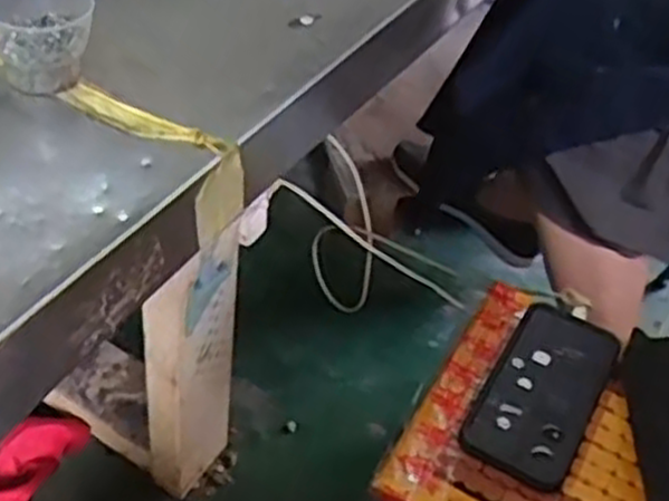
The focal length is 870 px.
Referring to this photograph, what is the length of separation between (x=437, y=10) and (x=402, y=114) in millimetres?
884

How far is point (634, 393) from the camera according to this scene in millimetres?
701

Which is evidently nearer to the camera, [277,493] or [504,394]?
[504,394]

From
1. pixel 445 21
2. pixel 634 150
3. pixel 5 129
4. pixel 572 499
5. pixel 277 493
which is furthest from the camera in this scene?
pixel 277 493

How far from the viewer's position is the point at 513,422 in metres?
0.663

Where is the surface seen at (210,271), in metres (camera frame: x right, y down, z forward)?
(-0.117, 0.020, 0.817)

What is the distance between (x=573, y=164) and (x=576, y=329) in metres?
0.257

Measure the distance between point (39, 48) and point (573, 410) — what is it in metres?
0.469

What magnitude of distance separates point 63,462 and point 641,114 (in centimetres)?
78.8

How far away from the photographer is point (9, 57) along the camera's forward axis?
0.483 meters

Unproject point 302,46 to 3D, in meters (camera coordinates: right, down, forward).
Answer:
(-0.022, -0.136, 0.573)

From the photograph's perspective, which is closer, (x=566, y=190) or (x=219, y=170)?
(x=219, y=170)

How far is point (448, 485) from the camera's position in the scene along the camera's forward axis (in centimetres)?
63.2

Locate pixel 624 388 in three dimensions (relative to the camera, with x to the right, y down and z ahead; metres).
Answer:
(0.231, 0.110, 0.711)

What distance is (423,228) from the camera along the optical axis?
145.8 cm

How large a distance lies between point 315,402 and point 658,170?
22.31 inches

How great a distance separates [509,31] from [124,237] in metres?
0.675

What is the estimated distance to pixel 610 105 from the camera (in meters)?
0.930

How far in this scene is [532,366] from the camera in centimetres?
70.4

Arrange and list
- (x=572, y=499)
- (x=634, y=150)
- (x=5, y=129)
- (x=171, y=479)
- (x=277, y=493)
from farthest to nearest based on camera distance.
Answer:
1. (x=277, y=493)
2. (x=171, y=479)
3. (x=634, y=150)
4. (x=572, y=499)
5. (x=5, y=129)

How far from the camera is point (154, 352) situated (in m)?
0.856

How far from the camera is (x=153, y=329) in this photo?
2.698ft
